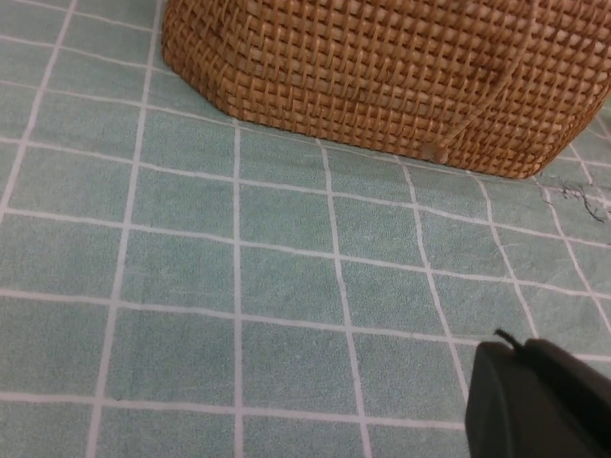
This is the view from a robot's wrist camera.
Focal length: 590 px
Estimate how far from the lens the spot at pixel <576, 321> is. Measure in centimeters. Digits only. 29.3
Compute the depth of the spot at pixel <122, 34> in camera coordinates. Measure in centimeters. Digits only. 33.1
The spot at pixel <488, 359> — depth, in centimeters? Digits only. 10.8
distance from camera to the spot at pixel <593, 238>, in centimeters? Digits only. 34.7
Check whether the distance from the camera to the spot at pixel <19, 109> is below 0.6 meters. yes
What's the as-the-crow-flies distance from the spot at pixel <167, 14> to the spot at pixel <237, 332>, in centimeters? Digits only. 18.9
